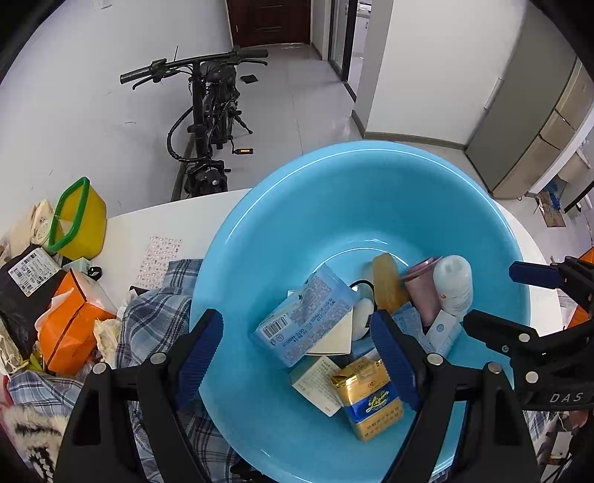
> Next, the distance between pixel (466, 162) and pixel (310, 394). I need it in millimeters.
The vector from pixel (466, 162) to pixel (310, 394) has a length of 1852 mm.
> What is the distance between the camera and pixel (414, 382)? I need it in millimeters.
The scene depth at pixel (414, 382) is 61 mm.
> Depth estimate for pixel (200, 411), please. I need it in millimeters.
In this image, the depth of pixel (200, 411) is roughly 166 mm.
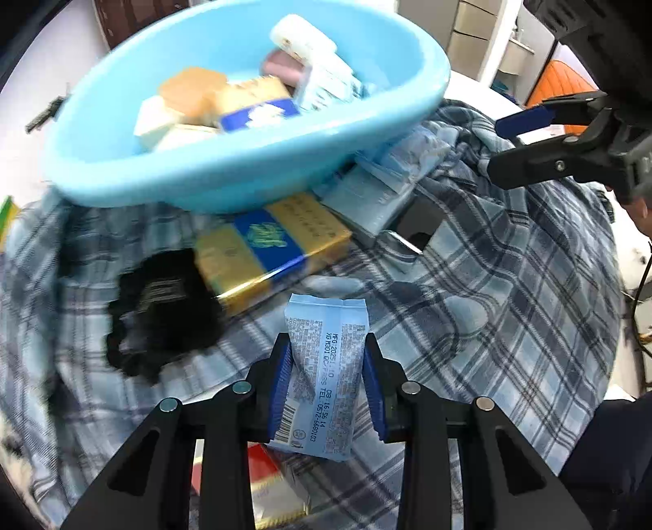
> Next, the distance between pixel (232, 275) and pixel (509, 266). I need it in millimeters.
The vector from pixel (232, 275) to pixel (509, 266) has a length of 218 mm.
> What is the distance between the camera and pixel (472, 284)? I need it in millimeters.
The scene depth at pixel (472, 284) is 170 mm.
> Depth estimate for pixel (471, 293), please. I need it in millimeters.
In this image, the depth of pixel (471, 293) is roughly 168 mm.
